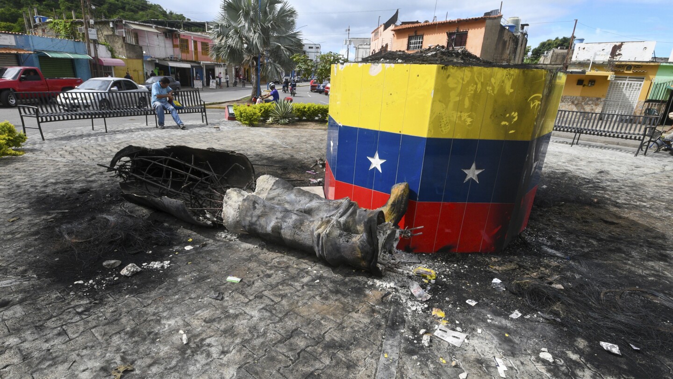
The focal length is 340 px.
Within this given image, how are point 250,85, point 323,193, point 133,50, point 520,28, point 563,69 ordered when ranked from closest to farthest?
1. point 563,69
2. point 323,193
3. point 520,28
4. point 133,50
5. point 250,85

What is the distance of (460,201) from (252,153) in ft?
19.0

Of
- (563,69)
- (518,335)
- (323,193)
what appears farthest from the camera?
(323,193)

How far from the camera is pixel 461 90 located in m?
3.31

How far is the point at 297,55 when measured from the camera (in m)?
17.4

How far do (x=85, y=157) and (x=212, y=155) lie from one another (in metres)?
3.77

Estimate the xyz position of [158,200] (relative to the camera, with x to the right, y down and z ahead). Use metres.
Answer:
(-2.13, 0.13, 4.04)

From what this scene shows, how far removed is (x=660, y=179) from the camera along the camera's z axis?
320 inches

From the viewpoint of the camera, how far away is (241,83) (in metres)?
42.9

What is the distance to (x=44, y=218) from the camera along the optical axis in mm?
4297

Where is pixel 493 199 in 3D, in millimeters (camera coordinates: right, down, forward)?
(1758, 112, 3779)

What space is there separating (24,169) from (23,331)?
5.23 metres

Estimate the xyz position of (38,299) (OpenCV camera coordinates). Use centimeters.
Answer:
(-248, 91, 281)

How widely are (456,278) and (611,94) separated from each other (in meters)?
26.8

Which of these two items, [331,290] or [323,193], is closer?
[331,290]

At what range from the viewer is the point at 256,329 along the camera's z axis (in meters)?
2.62

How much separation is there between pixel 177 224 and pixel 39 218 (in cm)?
173

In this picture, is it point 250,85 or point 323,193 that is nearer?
point 323,193

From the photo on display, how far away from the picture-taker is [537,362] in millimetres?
2447

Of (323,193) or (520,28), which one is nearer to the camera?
(323,193)

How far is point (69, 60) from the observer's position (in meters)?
25.2

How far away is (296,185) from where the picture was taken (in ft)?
20.5

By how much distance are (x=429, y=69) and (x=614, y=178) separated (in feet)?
24.4
